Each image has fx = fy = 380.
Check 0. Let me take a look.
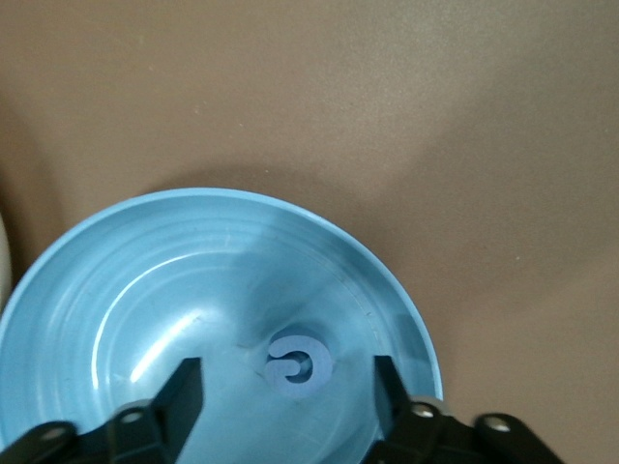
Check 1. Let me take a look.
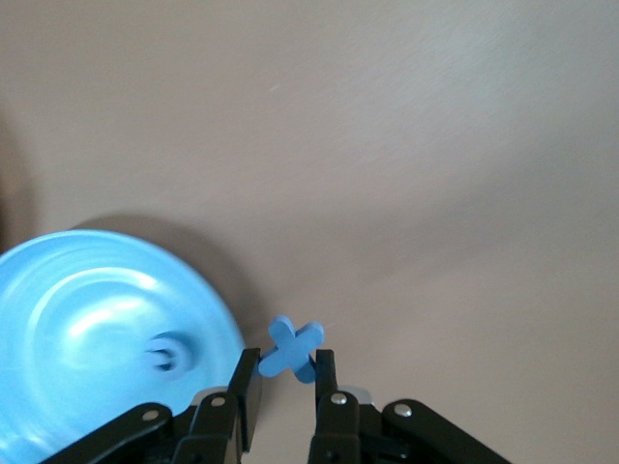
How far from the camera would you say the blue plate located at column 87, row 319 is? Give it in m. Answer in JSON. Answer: {"result_m": 0.263}
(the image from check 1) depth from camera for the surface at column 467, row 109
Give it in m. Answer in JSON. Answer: {"result_m": 0.230}
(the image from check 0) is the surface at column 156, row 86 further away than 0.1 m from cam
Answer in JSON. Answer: {"result": true}
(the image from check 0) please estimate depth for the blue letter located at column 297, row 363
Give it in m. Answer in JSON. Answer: {"result_m": 0.173}
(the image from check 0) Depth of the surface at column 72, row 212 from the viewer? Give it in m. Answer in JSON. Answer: {"result_m": 0.179}
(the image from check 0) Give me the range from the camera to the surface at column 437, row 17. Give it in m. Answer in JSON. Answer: {"result_m": 0.162}
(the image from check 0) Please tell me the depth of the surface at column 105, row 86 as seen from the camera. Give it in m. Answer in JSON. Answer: {"result_m": 0.170}
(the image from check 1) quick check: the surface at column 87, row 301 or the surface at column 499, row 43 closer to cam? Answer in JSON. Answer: {"result": "surface at column 499, row 43"}
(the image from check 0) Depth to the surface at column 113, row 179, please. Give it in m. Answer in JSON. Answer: {"result_m": 0.176}
